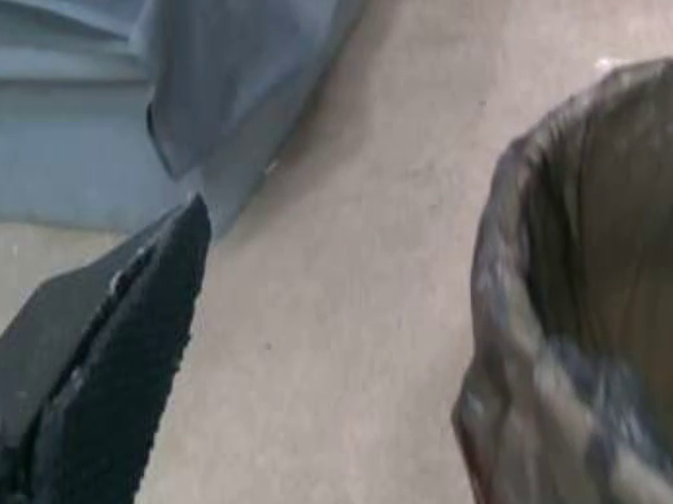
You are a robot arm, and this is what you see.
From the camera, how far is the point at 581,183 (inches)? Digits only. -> 13.6
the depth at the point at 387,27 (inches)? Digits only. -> 42.4
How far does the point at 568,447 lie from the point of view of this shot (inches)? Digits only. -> 8.7
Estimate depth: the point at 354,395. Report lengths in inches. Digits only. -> 23.8
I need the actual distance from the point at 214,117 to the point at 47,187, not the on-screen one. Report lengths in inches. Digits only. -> 11.3
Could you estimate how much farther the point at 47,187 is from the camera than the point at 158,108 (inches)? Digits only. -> 8.7
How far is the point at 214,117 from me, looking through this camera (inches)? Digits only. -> 26.0
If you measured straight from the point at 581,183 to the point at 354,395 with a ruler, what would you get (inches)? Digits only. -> 12.4
